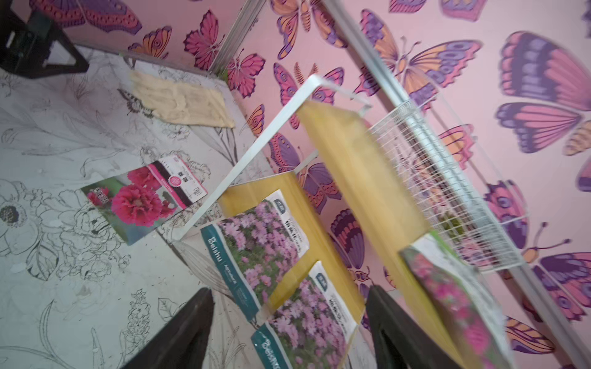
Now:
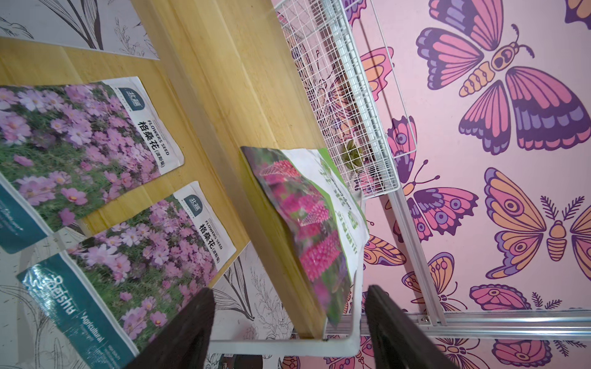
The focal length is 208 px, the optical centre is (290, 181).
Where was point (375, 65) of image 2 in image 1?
[455, 141]
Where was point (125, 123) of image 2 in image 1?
[279, 224]
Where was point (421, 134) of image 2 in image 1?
[529, 196]
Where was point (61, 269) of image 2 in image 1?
[268, 334]
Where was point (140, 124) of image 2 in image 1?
[286, 223]
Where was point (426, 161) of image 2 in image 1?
[544, 224]
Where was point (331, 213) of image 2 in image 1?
[469, 296]
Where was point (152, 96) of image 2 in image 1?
[287, 201]
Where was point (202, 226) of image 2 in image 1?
[330, 300]
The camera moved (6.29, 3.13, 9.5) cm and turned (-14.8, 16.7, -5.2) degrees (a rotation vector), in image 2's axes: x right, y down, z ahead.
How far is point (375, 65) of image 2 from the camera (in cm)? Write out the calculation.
Match in image 1: (455, 141)
Lens distortion: small, but non-square pixels can throw off triangulation
Depth by eye ≈ 39.7 cm
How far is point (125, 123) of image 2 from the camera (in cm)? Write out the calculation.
Match in image 1: (279, 224)
Lens distortion: small
Without the rotation = (279, 224) rotated by (14.8, -16.7, 5.2) degrees = (214, 166)
Parallax in x = 214 - 125 = 89 px
Pixels from centre = 214 - 290 = -76 px
Depth = (focal length * move right - pixels from centre * move ahead) / parallax = (208 * 6.29 - (-76) * 9.5) / 89 = (1308.32 - (-722)) / 89 = 2030.32 / 89 = 22.8 cm
